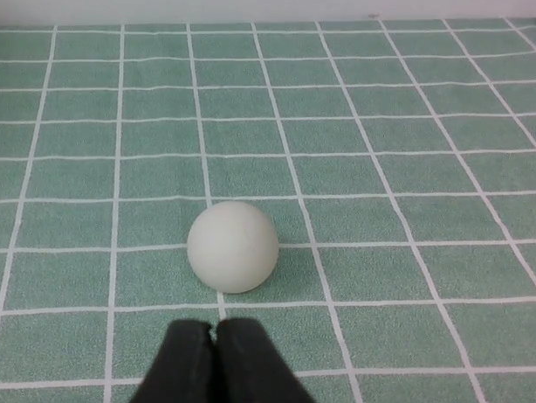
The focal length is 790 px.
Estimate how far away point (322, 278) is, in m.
0.365
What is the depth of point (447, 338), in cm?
33.5
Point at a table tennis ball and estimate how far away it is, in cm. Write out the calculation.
Location: (232, 236)
Opposite edges: (232, 201), (232, 293)
Size in the image = 293 - 201 = 92 px
Physical size ≈ 4.1 cm
Distance = focal length * physical size / size in the image = 790 * 4.1 / 92 = 35.2 cm
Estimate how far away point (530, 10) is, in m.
0.612
